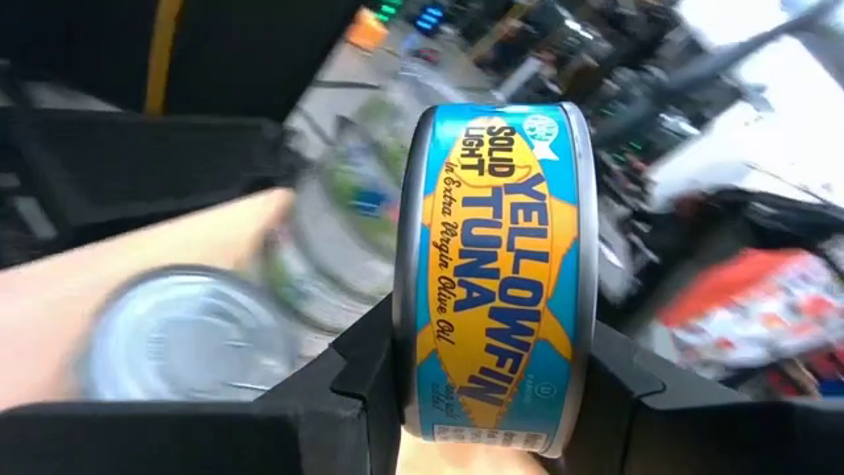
sideways and up-down TCP shift to the blue-sided tuna tin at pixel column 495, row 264 - right: 0.002 m; up: 0.028 m
